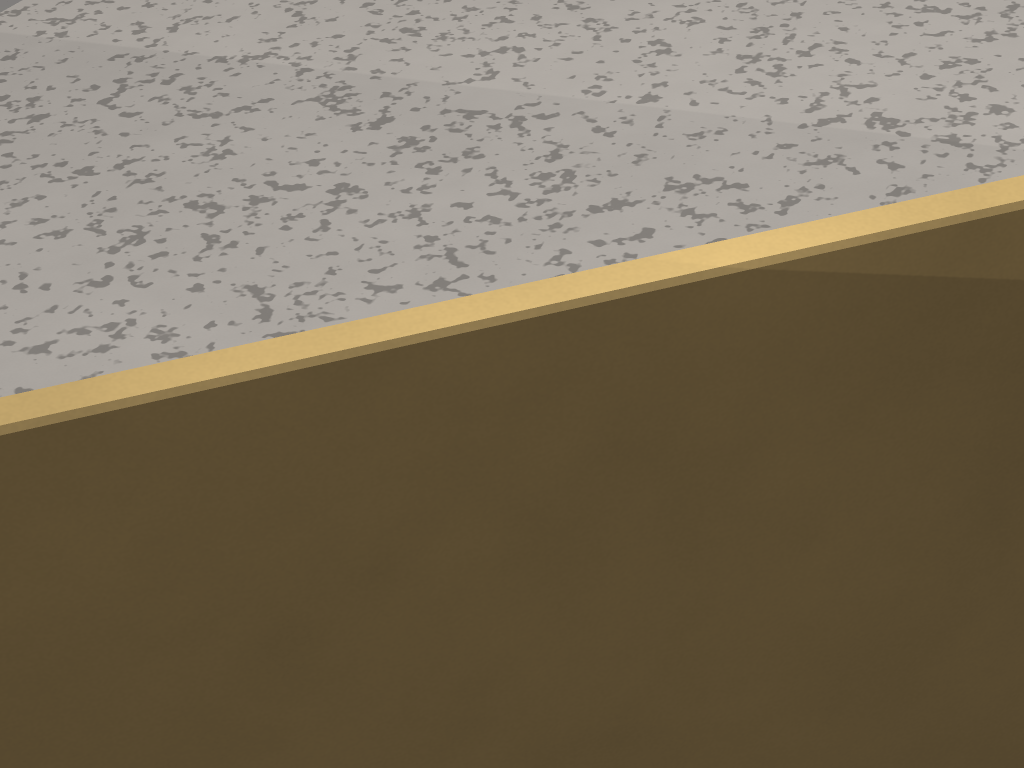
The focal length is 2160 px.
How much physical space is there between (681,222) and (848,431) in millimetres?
451

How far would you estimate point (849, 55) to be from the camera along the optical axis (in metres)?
0.950

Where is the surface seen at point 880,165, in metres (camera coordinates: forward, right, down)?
(0.849, 0.145, -0.086)

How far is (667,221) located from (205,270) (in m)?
0.176

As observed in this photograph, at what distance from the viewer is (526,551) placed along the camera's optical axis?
0.366 meters

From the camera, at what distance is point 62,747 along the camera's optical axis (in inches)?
14.16

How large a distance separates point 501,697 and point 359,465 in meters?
0.070

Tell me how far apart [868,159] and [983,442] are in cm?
48.2

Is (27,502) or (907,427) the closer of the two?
(27,502)

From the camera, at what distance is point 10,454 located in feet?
1.033

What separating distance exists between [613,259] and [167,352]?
0.166 metres

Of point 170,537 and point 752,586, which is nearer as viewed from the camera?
point 170,537

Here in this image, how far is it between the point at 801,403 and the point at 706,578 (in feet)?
0.135

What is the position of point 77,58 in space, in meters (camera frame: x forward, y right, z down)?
(1.019, -0.205, -0.154)

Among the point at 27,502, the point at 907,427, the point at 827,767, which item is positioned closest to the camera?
the point at 27,502

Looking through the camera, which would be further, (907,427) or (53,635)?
(907,427)

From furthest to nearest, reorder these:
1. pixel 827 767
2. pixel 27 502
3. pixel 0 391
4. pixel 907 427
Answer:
pixel 0 391
pixel 827 767
pixel 907 427
pixel 27 502

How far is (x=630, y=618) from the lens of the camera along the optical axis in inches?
15.22

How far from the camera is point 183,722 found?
365 millimetres

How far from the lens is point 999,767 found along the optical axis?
461 mm

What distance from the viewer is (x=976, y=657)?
1.413 ft

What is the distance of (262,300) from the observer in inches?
31.00

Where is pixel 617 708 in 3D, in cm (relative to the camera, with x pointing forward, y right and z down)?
(40.3, 2.0, 6.1)
